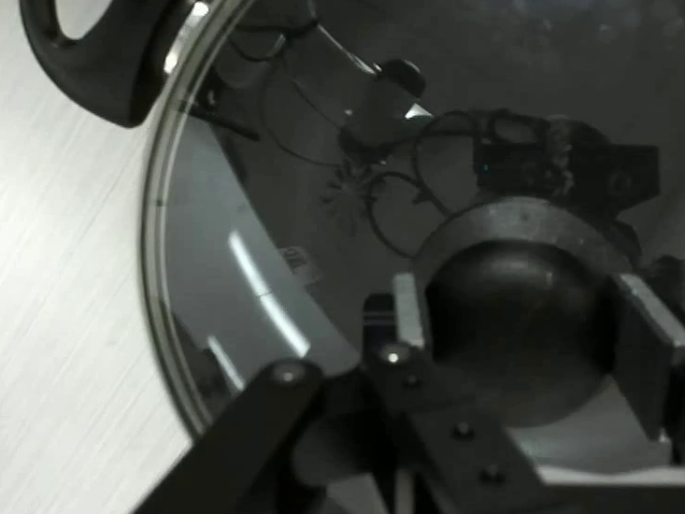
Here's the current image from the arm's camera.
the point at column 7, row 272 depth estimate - 40 centimeters
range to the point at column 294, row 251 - 23 centimeters
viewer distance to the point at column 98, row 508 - 41 centimeters
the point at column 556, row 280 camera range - 15 centimeters
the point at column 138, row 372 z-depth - 38 centimeters
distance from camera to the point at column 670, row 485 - 9 centimeters
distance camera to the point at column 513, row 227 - 16 centimeters
